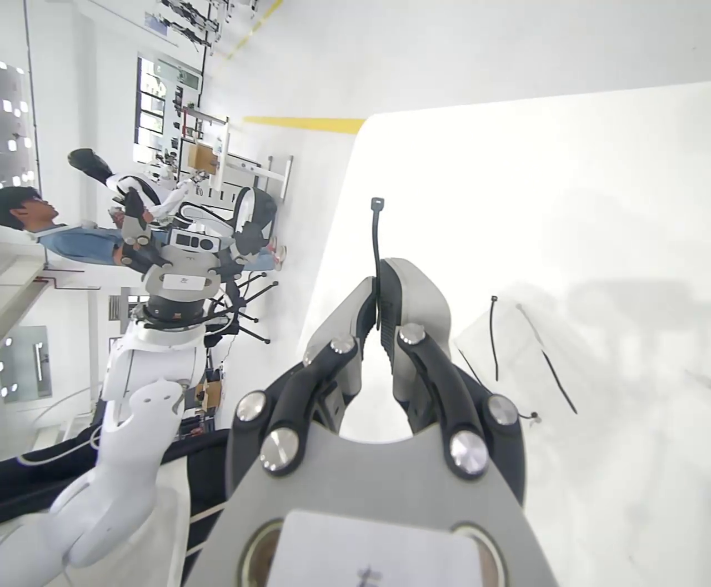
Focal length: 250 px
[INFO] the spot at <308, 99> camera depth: 89.5 in
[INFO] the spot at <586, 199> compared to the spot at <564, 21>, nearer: the spot at <586, 199>
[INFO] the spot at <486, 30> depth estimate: 39.7 in
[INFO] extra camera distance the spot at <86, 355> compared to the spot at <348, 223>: 162.9 in
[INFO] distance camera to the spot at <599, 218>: 7.9 in
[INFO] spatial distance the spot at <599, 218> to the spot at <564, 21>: 42.5 in
